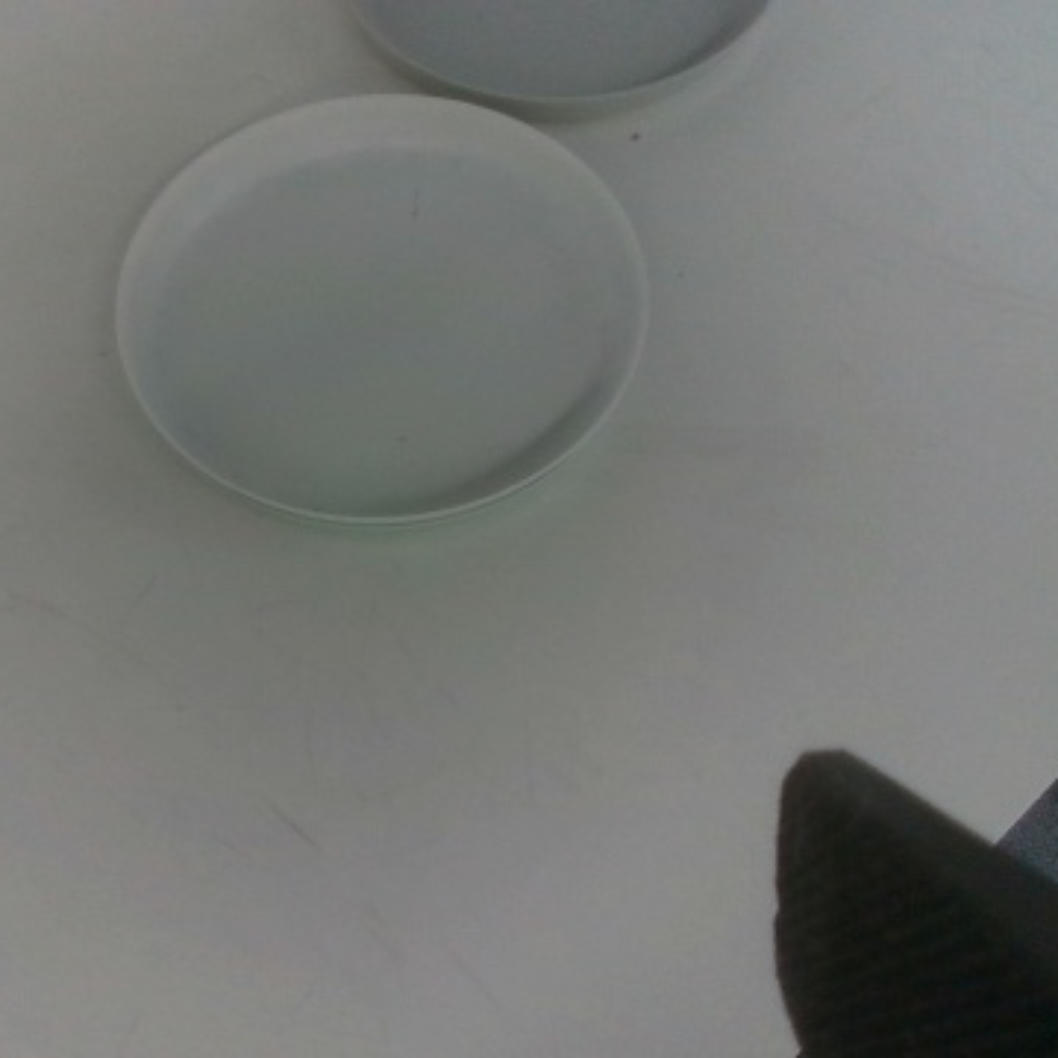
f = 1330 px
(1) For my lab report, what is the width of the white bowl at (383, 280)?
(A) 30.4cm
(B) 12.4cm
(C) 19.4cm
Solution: (C)
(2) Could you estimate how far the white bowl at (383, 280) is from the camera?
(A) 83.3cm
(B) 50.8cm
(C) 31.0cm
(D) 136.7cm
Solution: (B)
